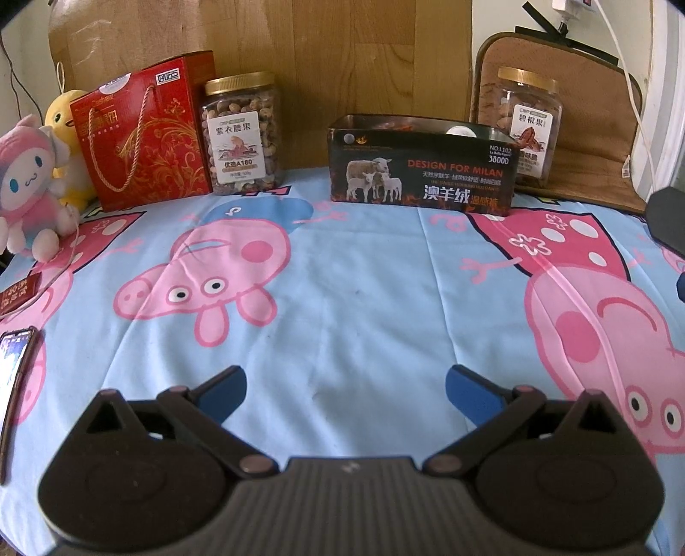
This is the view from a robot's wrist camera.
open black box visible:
True
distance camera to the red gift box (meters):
0.314
